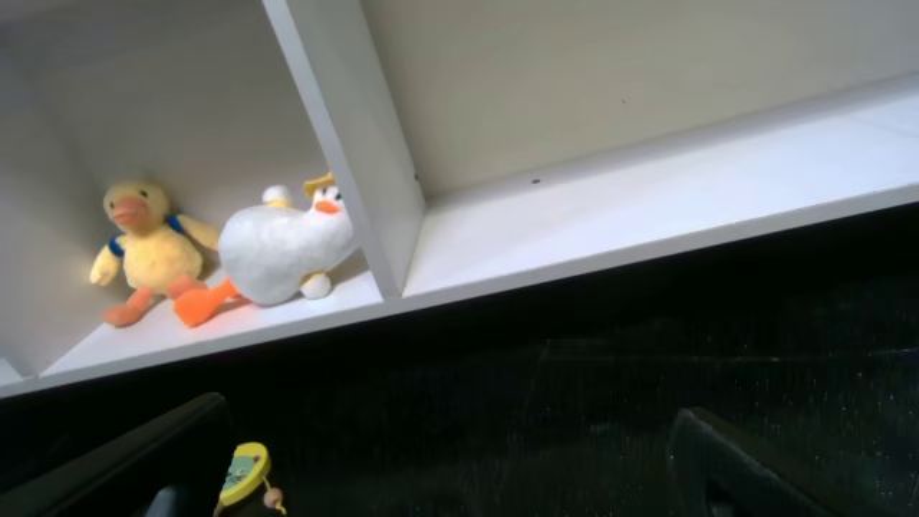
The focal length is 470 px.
Checking alignment with the yellow duck plush at (158,252): does the arm go left or right?
Answer:
Left
I want to know the distance between the gripper fingertips and the white goose plush at (282,244).
Answer:
0.272 metres
What is the remaining forward travel for the fingers to reach the yellow duck plush at (158,252)?
Answer:
0.303 metres
